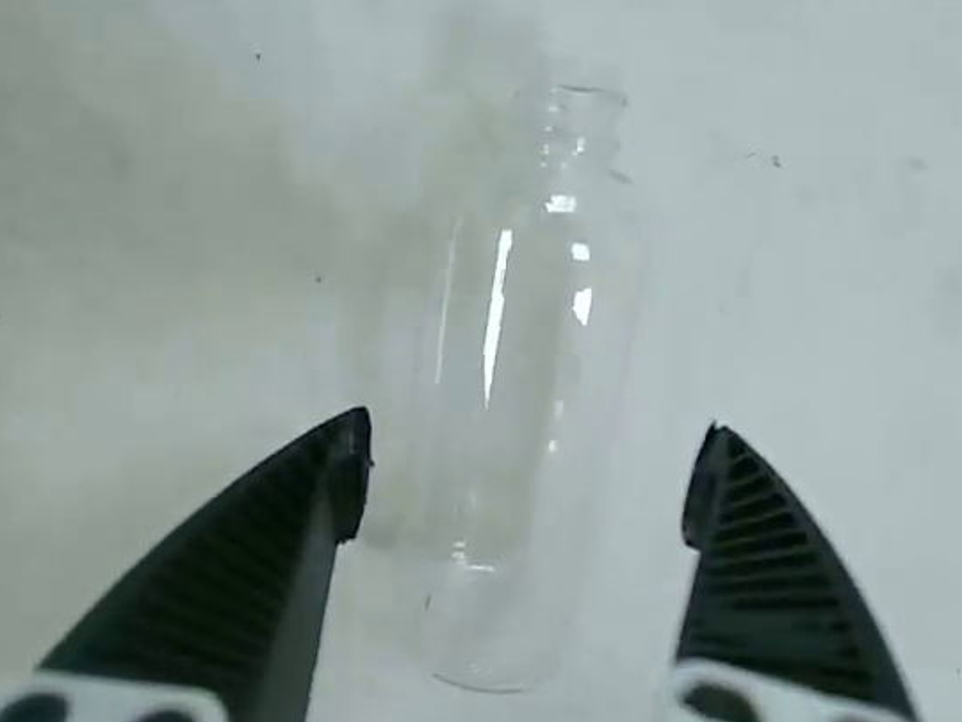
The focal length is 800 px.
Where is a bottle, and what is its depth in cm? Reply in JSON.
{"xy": [529, 327], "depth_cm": 17.1}
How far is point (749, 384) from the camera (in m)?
0.177
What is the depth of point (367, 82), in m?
0.156
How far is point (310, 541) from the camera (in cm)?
10.7
